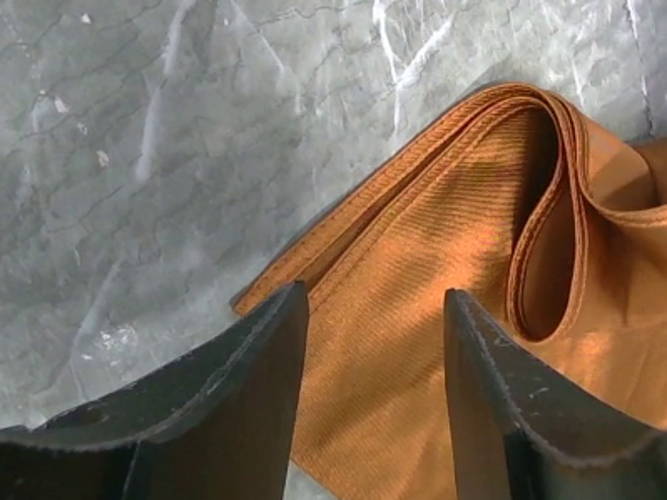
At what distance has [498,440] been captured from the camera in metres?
0.069

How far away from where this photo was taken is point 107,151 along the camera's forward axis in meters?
0.174

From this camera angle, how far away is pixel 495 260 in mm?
237

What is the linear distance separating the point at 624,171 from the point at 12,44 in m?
0.195

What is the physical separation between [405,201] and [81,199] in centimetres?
9.7

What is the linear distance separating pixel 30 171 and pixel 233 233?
0.179ft

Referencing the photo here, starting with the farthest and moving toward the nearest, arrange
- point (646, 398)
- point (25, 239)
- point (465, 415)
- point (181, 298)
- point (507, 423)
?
point (646, 398) → point (181, 298) → point (25, 239) → point (465, 415) → point (507, 423)

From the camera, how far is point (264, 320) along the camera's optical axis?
0.394 feet

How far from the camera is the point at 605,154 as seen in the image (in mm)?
222

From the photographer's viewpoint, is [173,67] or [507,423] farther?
[173,67]

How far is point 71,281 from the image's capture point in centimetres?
17.8

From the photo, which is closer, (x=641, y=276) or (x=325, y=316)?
(x=325, y=316)

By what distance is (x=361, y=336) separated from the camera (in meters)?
0.219

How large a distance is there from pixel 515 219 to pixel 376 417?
0.285ft

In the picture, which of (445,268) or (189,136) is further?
(445,268)

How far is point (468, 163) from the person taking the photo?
0.222 m

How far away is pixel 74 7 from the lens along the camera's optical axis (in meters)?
0.163

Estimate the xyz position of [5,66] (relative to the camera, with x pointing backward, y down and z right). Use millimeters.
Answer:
(-160, -44, -77)

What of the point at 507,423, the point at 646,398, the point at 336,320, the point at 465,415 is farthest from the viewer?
the point at 646,398

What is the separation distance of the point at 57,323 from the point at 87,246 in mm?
22

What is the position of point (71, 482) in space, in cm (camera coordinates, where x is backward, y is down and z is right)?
(-4.9, 1.6, -1.8)

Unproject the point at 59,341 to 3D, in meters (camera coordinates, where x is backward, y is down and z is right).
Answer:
(-0.180, 0.024, -0.072)

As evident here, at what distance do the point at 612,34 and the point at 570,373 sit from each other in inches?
5.50
